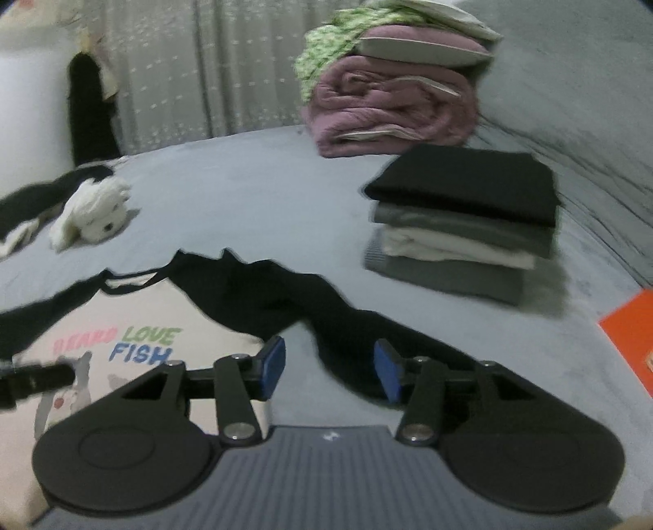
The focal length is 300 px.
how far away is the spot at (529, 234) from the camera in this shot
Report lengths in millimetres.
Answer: Estimated at 244 millimetres.
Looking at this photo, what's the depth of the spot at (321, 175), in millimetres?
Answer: Estimated at 685 millimetres.
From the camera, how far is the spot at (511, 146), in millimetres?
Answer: Approximately 652 millimetres.
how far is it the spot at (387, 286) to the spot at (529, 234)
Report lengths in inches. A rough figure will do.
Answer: Best guess: 7 inches.
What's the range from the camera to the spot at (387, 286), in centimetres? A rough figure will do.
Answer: Depth: 35 centimetres.
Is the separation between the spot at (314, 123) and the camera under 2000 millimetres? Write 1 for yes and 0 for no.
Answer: 1
